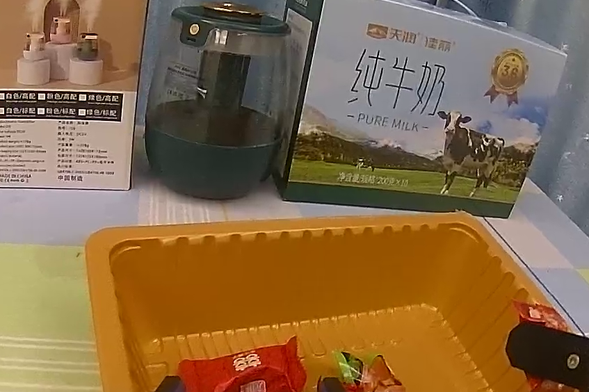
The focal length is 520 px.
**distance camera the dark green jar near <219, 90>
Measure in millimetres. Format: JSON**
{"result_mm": 408}

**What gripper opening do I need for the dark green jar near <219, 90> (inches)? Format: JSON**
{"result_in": 4.6}

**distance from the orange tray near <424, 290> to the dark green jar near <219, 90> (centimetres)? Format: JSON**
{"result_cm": 22.6}

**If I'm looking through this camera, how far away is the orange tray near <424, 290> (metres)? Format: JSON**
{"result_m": 0.365}

